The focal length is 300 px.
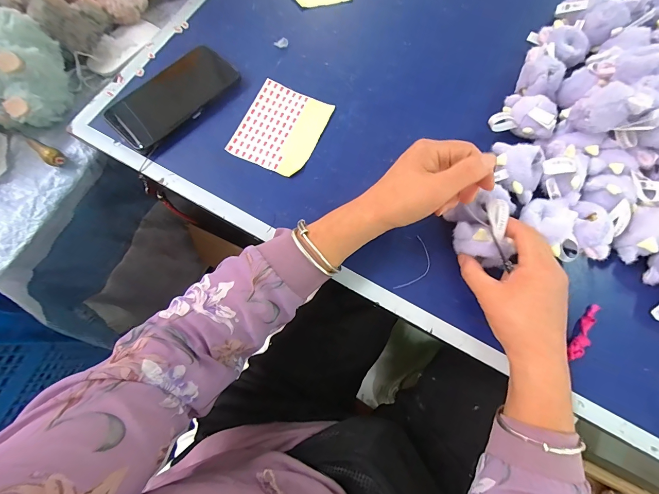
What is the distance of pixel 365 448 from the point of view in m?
0.322

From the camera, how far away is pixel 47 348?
467mm

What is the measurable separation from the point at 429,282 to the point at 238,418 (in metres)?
0.296

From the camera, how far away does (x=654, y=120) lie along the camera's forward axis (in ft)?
1.067

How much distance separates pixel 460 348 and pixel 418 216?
15.5cm

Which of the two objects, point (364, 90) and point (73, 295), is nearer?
point (364, 90)

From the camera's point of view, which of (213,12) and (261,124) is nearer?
(261,124)

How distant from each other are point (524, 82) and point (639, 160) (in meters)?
0.165

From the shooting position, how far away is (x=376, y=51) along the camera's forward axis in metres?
0.440

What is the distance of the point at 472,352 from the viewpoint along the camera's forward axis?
32.6cm

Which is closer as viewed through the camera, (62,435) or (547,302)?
(62,435)

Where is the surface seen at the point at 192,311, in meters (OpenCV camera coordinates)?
(-0.130, 0.061, 0.288)

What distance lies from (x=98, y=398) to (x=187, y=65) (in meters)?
0.401

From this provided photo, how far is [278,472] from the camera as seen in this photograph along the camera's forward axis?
0.299 metres

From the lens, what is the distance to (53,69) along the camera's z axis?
0.398 metres

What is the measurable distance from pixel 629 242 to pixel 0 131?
784 mm

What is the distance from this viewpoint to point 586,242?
1.089ft

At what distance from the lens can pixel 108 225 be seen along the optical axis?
462mm

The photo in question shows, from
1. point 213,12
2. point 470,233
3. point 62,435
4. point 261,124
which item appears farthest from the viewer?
point 213,12

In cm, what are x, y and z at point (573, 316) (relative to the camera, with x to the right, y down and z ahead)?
(27.8, 7.9, 34.6)

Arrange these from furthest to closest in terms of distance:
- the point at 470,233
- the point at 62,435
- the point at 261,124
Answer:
the point at 261,124 > the point at 470,233 > the point at 62,435

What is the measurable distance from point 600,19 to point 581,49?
0.061 m

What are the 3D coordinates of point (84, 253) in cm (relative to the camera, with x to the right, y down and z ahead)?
(-36.2, 1.0, 44.9)
